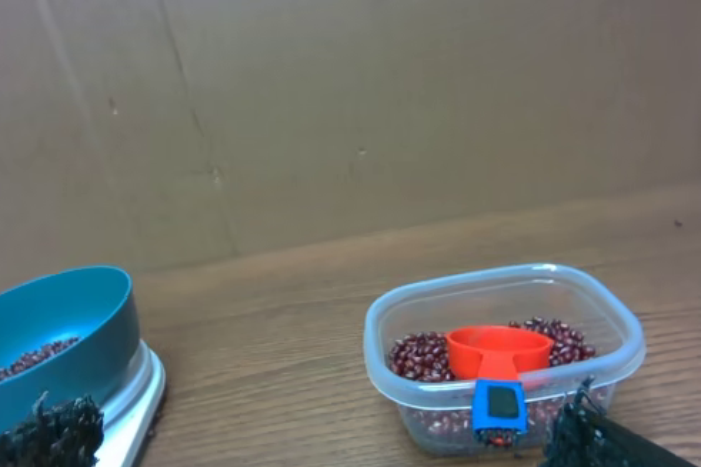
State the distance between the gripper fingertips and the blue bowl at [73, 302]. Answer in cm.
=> ~41 cm
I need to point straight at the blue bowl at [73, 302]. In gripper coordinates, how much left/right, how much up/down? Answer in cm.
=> left: 24 cm, down: 15 cm
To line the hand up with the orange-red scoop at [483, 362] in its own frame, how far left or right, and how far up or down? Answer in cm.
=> right: 8 cm, down: 9 cm
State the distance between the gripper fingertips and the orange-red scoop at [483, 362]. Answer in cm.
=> ~18 cm
